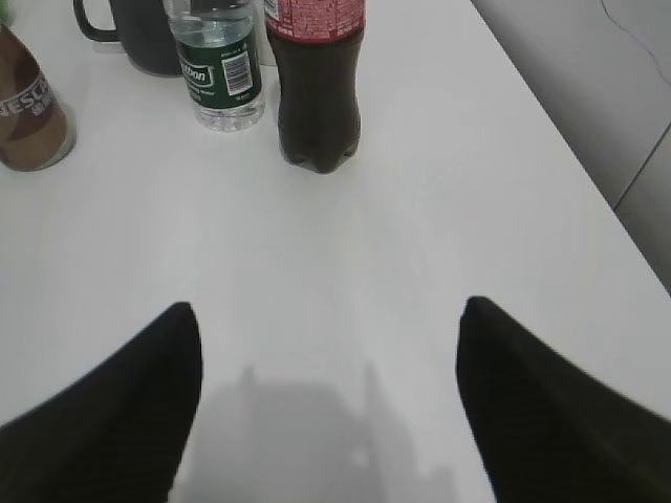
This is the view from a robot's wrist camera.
What is the direct line distance between the surface at (104, 86) and the surface at (564, 384)? A rough figure will do. Tell me briefly.

Roughly 443 millimeters in a straight line.

Tell me which of the surface at (390, 401) and the surface at (23, 134) is more distant from the lens. Tell me briefly.

It's the surface at (23, 134).

Camera-wise, the surface at (104, 86) or the surface at (564, 384), which is closer? Tell me briefly.

That's the surface at (564, 384).

Need to know the nearer one: the surface at (542, 38) or the surface at (281, 75). Tell me briefly.

The surface at (281, 75) sits closer.

What distance separates the surface at (185, 62) from the camera? A rough figure will do. Tell me briefly.

Depth: 359 millimeters.

